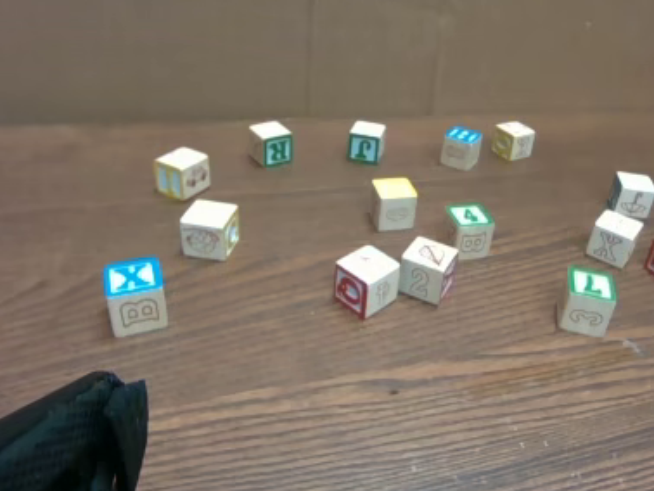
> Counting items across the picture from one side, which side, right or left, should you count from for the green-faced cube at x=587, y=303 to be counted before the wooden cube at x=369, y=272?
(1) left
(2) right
2
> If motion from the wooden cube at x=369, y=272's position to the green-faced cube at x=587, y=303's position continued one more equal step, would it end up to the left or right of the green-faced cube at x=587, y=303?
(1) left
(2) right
2
